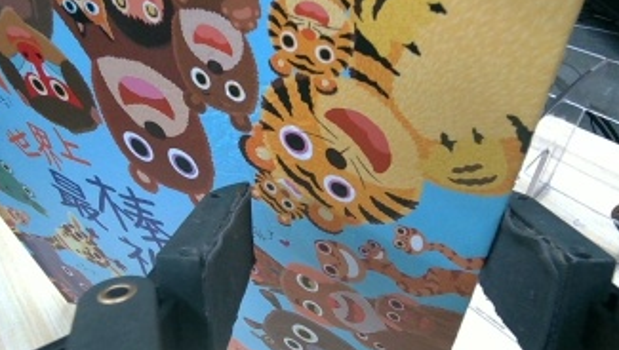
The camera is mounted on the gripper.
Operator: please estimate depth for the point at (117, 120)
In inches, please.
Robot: 5 inches
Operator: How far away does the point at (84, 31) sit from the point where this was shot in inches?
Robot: 4 inches
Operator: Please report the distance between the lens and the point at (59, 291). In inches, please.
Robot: 13 inches
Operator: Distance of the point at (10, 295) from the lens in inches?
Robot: 13 inches
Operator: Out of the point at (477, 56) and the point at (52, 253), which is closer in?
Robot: The point at (477, 56)
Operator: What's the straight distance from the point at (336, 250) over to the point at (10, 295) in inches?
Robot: 14 inches
